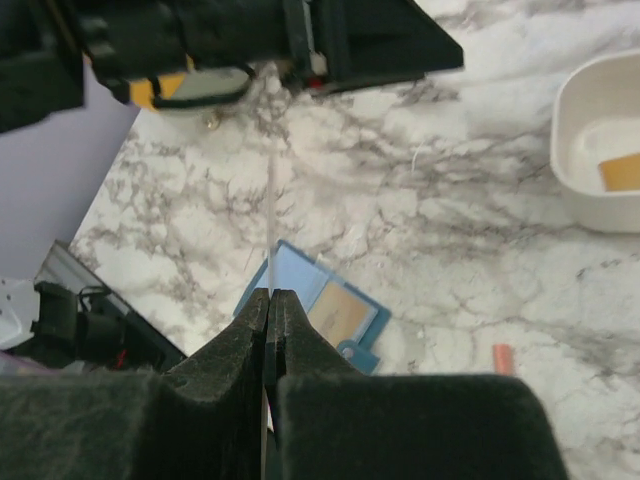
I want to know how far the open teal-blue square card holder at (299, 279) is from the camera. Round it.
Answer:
Close to 18in.
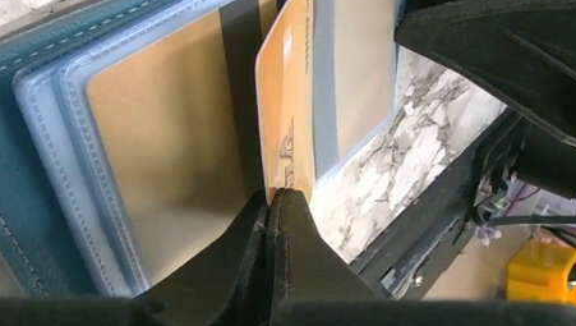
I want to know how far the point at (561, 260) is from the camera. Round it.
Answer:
Close to 30in.
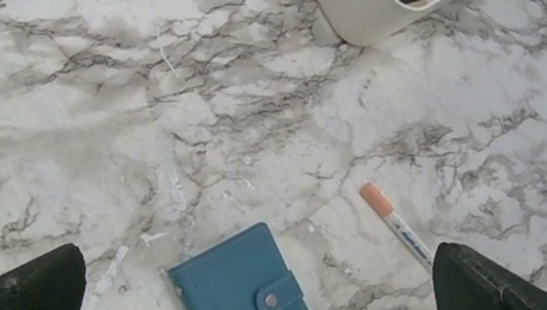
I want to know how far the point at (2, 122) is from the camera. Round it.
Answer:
Close to 15in.
